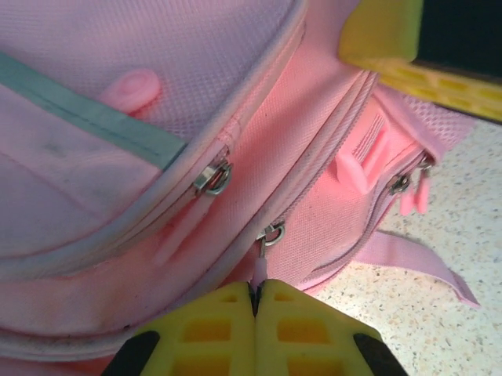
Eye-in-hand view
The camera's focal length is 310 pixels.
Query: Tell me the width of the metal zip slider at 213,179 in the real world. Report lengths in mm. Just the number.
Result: 11
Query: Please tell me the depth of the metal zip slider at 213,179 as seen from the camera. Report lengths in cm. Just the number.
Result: 8.8
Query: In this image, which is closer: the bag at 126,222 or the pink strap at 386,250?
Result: bag
